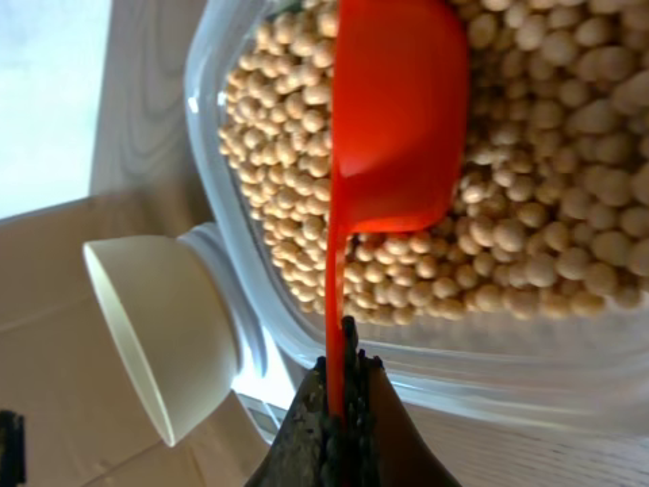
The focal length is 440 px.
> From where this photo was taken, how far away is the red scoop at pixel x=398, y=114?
about 3.8 in
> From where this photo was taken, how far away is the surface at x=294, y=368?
about 12.6 in
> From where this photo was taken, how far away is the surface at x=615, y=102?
about 3.0 in
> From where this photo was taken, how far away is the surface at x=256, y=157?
about 6.1 in
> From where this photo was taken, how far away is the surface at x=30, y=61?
about 18.5 in
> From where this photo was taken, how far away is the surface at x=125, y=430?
about 40.0 in
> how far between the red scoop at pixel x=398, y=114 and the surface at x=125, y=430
about 44.7 in
